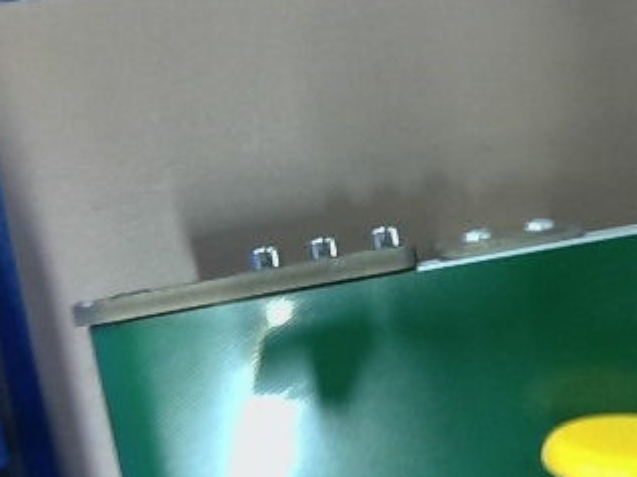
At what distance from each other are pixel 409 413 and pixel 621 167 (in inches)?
4.22

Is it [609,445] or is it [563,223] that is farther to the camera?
[563,223]

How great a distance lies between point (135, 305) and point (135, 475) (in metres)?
0.040

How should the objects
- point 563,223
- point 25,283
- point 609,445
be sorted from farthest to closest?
point 25,283 → point 563,223 → point 609,445

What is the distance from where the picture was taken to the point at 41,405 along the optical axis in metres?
0.295

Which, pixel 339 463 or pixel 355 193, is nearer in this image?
pixel 339 463

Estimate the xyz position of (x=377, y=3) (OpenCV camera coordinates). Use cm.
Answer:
(1.8, -7.0, 27.6)

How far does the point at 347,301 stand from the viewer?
0.700 ft

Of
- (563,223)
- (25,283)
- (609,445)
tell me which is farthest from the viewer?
(25,283)

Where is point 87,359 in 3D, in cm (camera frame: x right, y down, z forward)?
(-7.0, 3.7, 29.3)

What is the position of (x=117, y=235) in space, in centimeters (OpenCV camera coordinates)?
(-6.0, -0.1, 29.0)

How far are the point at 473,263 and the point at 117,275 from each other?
4.93 inches

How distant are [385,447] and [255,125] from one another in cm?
11.2

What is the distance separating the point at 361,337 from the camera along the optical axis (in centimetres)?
21.4

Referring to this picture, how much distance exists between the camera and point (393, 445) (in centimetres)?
21.5

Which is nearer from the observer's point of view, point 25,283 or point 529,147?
point 529,147

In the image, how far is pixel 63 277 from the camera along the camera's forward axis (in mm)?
292

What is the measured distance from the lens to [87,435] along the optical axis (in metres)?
0.294

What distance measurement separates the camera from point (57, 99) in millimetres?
290

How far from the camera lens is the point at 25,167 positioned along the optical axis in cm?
29.2

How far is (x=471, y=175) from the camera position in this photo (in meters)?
0.275

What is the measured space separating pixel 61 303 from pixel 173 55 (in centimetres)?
8.2
